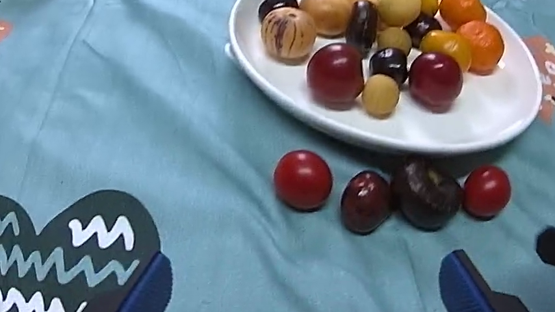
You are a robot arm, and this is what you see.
(1) In a vertically flipped version of this photo, is the dark fruit near [367, 195] on the right or left?
Solution: Right
(2) Suppose I mirror this picture across its vertical axis. Would the dark fruit near [367, 195] then appear on the left or right?
Solution: Left
